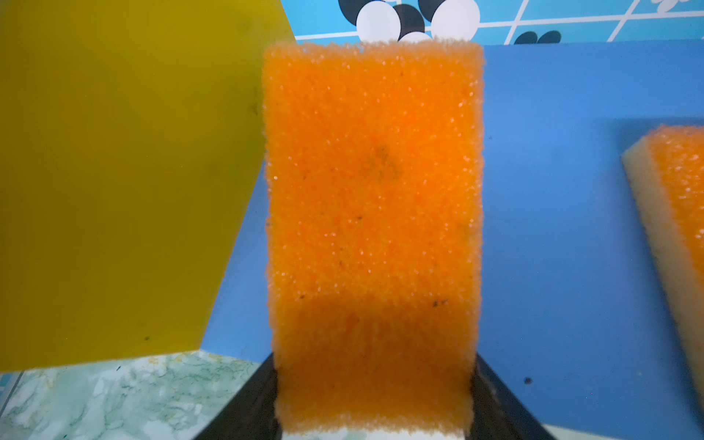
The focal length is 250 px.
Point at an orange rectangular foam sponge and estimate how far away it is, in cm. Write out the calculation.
Pixel: (375, 130)
Edge pixels: (268, 237), (481, 237)
Size in the image = 481 - 268 = 213 px
Real size ≈ 6.3 cm
Distance = focal length * real size / size in the image = 250 * 6.3 / 213 = 7.4 cm
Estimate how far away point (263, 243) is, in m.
0.140
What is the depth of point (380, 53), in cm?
6.8
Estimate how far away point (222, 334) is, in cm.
12.3
